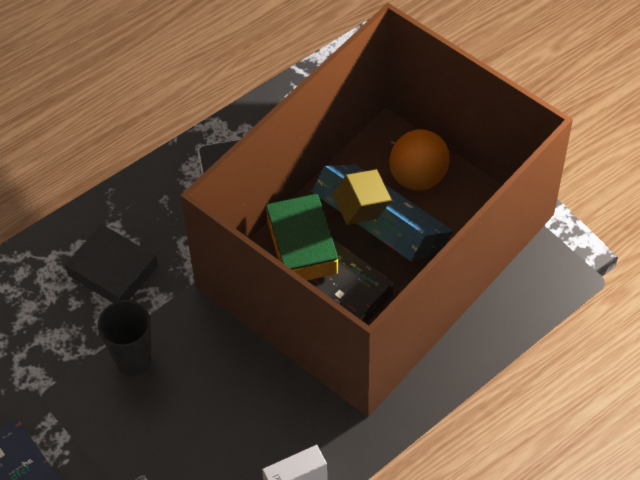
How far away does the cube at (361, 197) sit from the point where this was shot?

2.01 m.

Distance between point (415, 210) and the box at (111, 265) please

0.41 m.

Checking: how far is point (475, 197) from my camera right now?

2.18 m.

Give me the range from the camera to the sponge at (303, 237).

2.05 m.

